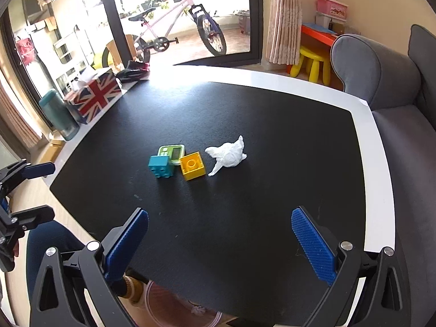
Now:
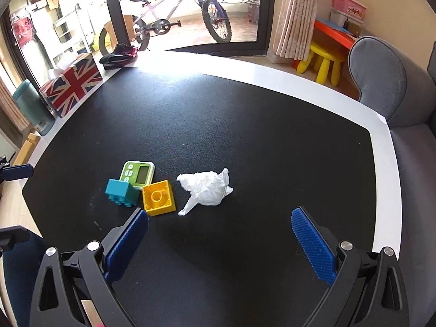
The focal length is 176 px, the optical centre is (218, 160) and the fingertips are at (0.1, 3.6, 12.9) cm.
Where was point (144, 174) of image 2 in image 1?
[177, 153]
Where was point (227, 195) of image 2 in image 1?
[243, 159]
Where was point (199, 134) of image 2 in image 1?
[215, 123]
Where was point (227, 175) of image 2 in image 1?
[242, 141]
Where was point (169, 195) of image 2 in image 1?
[201, 162]
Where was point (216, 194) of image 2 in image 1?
[236, 155]
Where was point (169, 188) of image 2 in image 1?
[200, 157]
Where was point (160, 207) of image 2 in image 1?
[195, 169]
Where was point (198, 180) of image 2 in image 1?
[221, 148]
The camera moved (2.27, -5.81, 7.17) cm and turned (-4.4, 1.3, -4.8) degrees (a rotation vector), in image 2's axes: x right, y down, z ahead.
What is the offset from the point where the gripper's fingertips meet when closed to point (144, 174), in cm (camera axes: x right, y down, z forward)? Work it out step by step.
Match in image 1: (177, 153)
Lens distortion: small
With the camera's turn undone = (177, 153) rotated by (4.4, -1.3, 4.8) degrees = (174, 136)
Shift in y = 136 − 174 = -38 px
Pixels from centre = 136 − 160 = -24 px
Depth = (focal length × move down − pixels from centre × move ahead) / shift = (176 × (-5.81) − (-24) × 7.17) / (-38) = (-1022.56 − (-172.08)) / (-38) = -850.48 / (-38) = 22.4 cm
Right of the camera ≈ -10.1 cm
Down from the camera ≈ 1.8 cm
Offset = (right, down, depth) − fingertips = (-10.1, 1.8, 22.4) − (0.1, 3.6, 12.9) = (-10.2, -1.8, 9.5) cm
Would closing now pinch that exact spot? no
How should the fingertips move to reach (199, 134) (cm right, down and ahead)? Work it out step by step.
Match in image 1: (215, 123)
Lens distortion: small
With the camera's turn undone = (215, 123) rotated by (4.4, -1.3, 4.8) degrees = (215, 108)
Shift in y = 108 − 134 = -26 px
Pixels from centre = 108 − 160 = -52 px
Depth = (focal length × move down − pixels from centre × move ahead) / shift = (176 × (-5.81) − (-52) × 7.17) / (-26) = (-1022.56 − (-372.84)) / (-26) = -649.72 / (-26) = 25.0 cm
Right of the camera = (x − centre x) × depth / focal length = (199 − 218) × 25.0 / 176 = -2.7 cm
Down from the camera = (y − centre y) × depth / focal length = (134 − 160) × 25.0 / 176 = -3.7 cm
Offset = (right, down, depth) − fingertips = (-2.7, -3.7, 25.0) − (0.1, 3.6, 12.9) = (-2.8, -7.3, 12.1) cm
Would closing now pinch that exact spot? no
